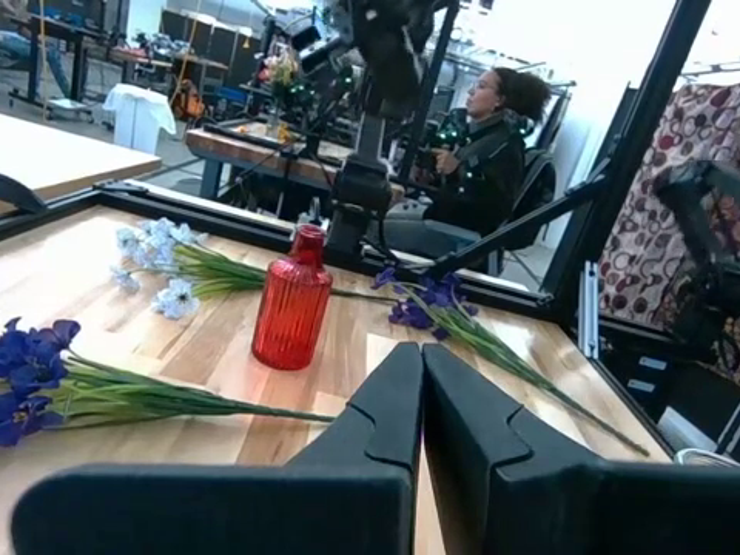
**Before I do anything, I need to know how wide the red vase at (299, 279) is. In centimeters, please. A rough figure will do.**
The red vase at (299, 279) is approximately 6 centimeters in width.

